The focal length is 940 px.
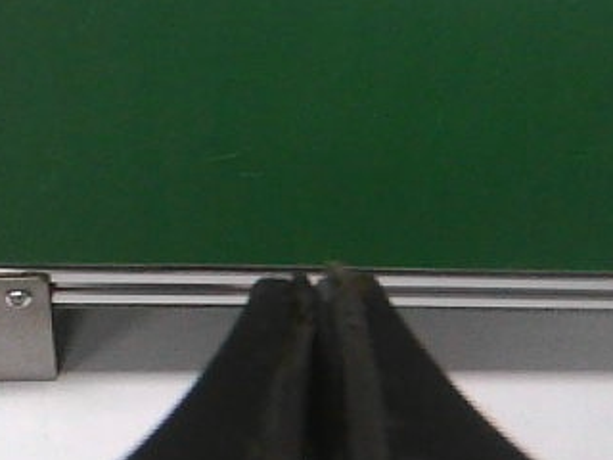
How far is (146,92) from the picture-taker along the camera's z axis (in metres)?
0.322

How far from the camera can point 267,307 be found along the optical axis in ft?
0.354

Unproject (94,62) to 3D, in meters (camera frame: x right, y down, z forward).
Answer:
(-0.074, -0.059, 0.326)

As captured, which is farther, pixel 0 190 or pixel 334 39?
pixel 334 39

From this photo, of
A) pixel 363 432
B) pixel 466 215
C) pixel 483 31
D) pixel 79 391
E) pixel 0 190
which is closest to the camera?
pixel 363 432

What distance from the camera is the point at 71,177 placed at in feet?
0.979

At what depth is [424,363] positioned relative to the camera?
0.094 meters

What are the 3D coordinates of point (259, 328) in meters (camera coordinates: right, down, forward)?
(-0.005, 0.010, 0.103)

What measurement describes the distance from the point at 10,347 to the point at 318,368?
227 millimetres

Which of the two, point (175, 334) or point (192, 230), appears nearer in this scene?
point (192, 230)

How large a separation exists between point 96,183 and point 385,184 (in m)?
0.095

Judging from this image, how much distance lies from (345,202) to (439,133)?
48mm

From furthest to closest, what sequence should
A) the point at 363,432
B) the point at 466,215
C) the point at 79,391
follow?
the point at 79,391 → the point at 466,215 → the point at 363,432

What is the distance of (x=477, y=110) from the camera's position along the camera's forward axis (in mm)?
340

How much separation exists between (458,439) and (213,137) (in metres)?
0.245

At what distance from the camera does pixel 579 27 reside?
0.372m

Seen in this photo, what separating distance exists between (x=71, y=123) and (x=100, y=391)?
9.5 cm

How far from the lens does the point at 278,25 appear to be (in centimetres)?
34.8

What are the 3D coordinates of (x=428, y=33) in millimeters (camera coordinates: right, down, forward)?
(47, -76, 357)

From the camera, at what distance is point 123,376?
1.117 ft

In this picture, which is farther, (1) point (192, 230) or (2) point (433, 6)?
(2) point (433, 6)

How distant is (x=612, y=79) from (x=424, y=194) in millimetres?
101

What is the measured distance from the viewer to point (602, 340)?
1.240ft
